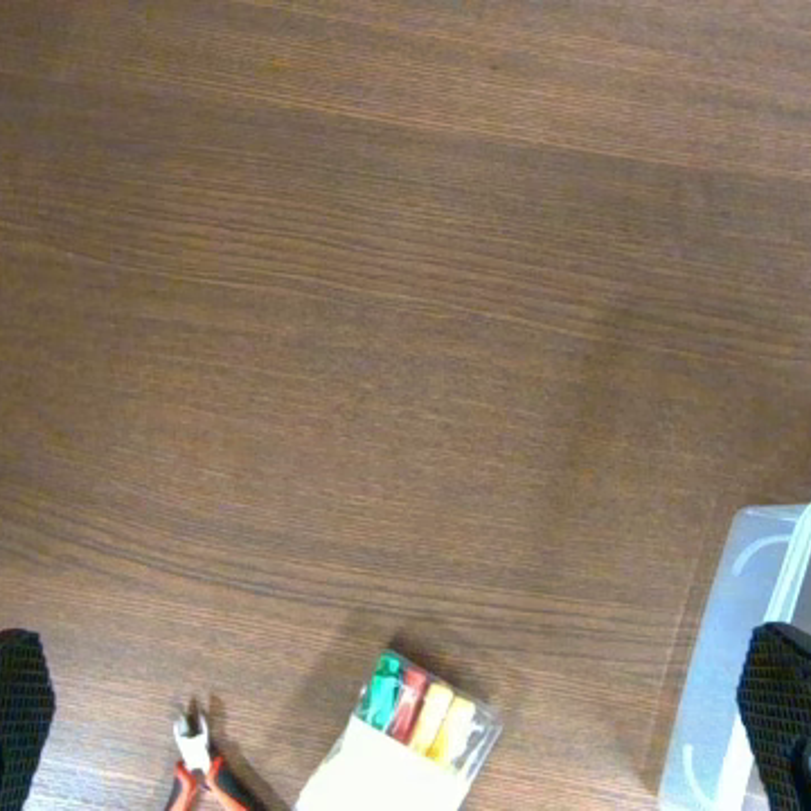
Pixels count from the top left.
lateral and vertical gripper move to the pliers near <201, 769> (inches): 4.0 left; 10.2 down
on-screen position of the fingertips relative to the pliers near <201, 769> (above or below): above
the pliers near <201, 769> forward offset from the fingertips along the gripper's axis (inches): 7.2
